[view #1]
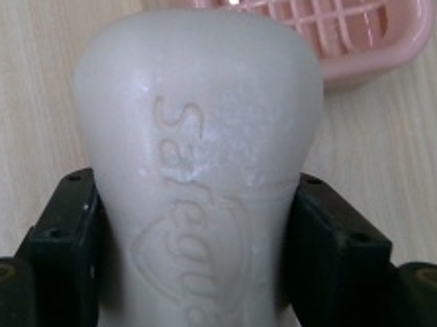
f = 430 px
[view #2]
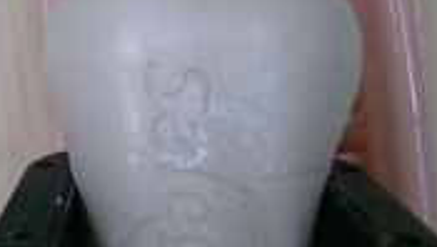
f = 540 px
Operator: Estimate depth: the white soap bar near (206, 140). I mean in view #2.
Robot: About 65 mm.
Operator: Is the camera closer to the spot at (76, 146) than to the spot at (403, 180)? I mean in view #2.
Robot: yes
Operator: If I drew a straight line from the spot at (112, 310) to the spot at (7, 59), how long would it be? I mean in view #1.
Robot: Best guess: 130 mm.
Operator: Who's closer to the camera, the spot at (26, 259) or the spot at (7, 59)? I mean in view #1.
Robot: It looks like the spot at (26, 259) is nearer.
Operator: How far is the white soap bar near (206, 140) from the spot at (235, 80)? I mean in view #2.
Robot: About 8 mm, straight-line.
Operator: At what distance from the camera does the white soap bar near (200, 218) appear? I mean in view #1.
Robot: 65 mm or so.
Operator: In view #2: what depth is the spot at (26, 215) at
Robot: It's about 68 mm away.
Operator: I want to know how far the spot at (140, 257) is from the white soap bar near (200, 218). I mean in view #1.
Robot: Somewhere around 11 mm.
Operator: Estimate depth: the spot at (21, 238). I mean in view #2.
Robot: About 64 mm.
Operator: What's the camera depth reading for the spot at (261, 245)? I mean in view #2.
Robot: About 67 mm from the camera.
